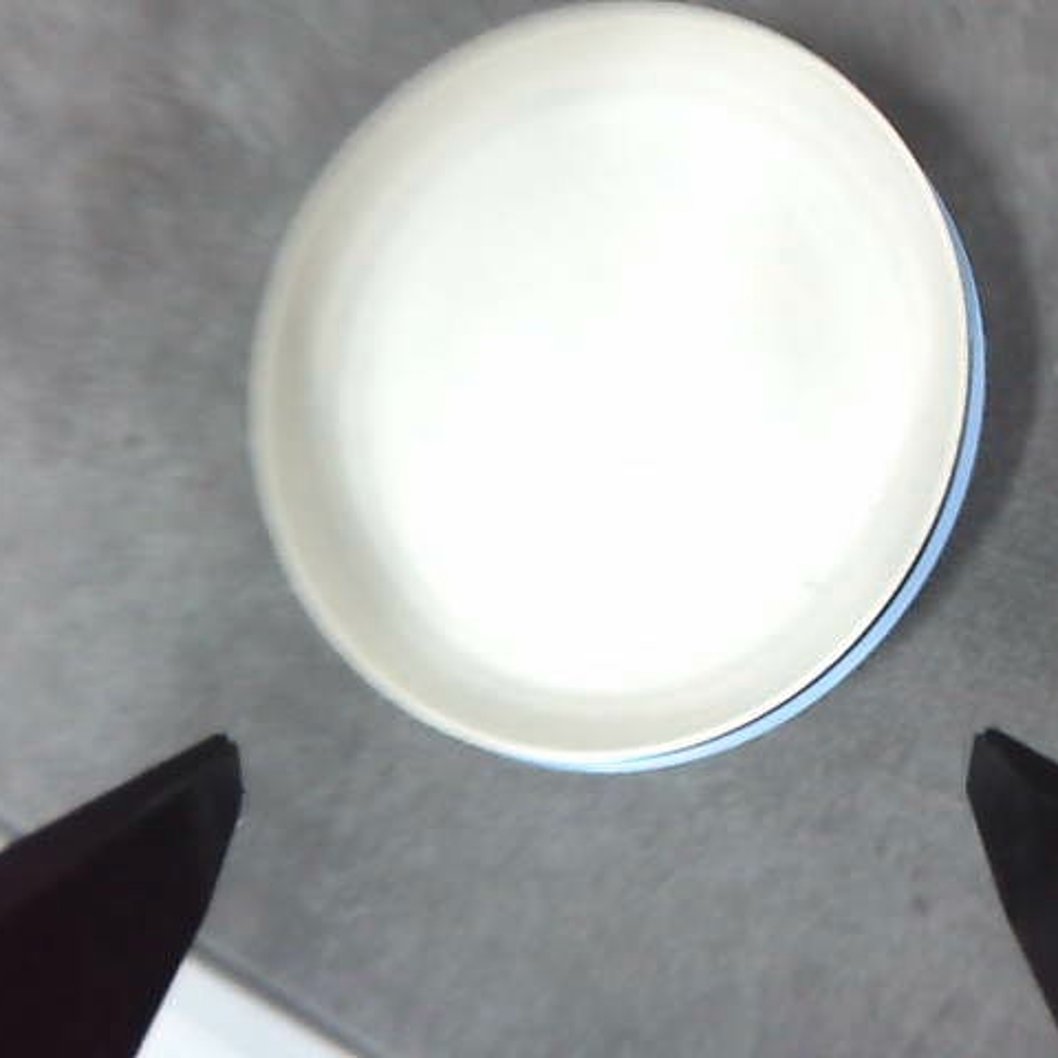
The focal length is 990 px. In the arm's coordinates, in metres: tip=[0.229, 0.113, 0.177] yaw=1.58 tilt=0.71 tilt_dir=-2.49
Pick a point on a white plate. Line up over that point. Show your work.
White plate: at (613, 358)
Where the gripper would land: (875, 739)
Offset right in the image ≈ -0.069 m
Offset up in the image ≈ 0.109 m
Image right, in the arm's axes = (cos(yaw), sin(yaw)) = (cos(1.58), sin(1.58)) = (-0.009, 1.000)
Image up, in the arm's axes = (-sin(yaw), cos(yaw)) = (-1.000, -0.009)
Move = offset right × image right + offset up × image up = -0.069 × (-0.009, 1.000) + 0.109 × (-1.000, -0.009) = (-0.108, -0.070) m
Goal = tip + move = (0.229, 0.113) + (-0.108, -0.070) = (0.121, 0.043) m
Distance to move = √((-0.108)² + (-0.070)²) = 0.129 m
Lined up before moving (within 0.02 m)? 0.129 ≥ 0.02, so no
